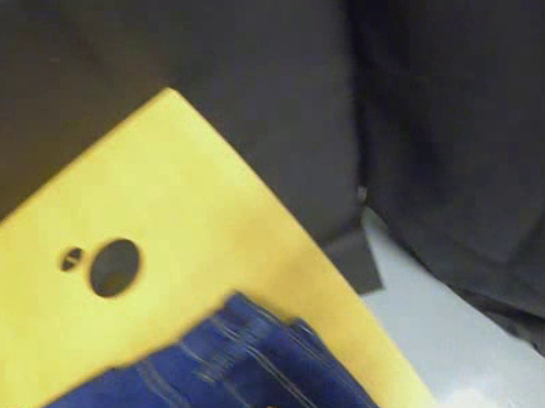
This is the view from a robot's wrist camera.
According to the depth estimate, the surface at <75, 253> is 352 mm from the camera.
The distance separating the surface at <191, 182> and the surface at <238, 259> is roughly 94 mm.
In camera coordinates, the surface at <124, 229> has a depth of 353 mm.
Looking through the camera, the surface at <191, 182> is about 365 mm away.
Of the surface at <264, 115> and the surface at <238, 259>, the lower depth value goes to the surface at <238, 259>.
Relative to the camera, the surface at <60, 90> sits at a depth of 312 mm.
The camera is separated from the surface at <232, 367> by 265 mm.
